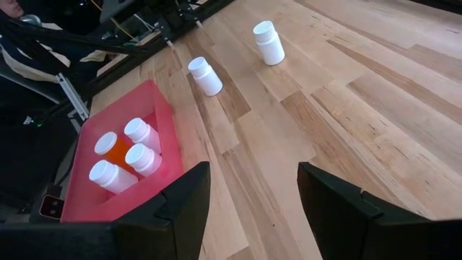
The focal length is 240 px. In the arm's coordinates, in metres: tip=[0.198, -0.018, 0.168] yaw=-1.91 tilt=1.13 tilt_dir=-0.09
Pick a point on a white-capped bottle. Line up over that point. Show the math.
White-capped bottle: at (209, 82)
Spot straight below the gripper: (328, 254)
Gap right in the picture: about -0.138 m
Gap up in the picture: about 0.304 m
Picture right, in the arm's axes = (cos(yaw), sin(yaw)) = (cos(-1.91), sin(-1.91)) = (-0.333, -0.943)
Picture up, in the arm's axes = (-sin(yaw), cos(yaw)) = (0.943, -0.333)
Move = gap right * picture right + gap up * picture up = -0.138 * (-0.333, -0.943) + 0.304 * (0.943, -0.333) = (0.333, 0.029) m
New position = tip + move = (0.198, -0.018) + (0.333, 0.029) = (0.531, 0.011) m
Distance to move = sqrt(0.333^2 + 0.029^2) = 0.334 m
Lined up to begin with (within 0.02 m)? 0.334 >= 0.02, so no
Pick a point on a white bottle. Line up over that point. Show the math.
White bottle: at (112, 178)
Spot straight below the gripper: (328, 254)
Gap right in the picture: about -0.288 m
Gap up in the picture: about 0.125 m
Picture right, in the arm's axes = (cos(yaw), sin(yaw)) = (cos(-1.91), sin(-1.91)) = (-0.333, -0.943)
Picture up, in the arm's axes = (-sin(yaw), cos(yaw)) = (0.943, -0.333)
Move = gap right * picture right + gap up * picture up = -0.288 * (-0.333, -0.943) + 0.125 * (0.943, -0.333) = (0.214, 0.230) m
New position = tip + move = (0.198, -0.018) + (0.214, 0.230) = (0.412, 0.212) m
Distance to move = sqrt(0.214^2 + 0.230^2) = 0.314 m
Lined up to begin with (within 0.02 m)? 0.314 >= 0.02, so no
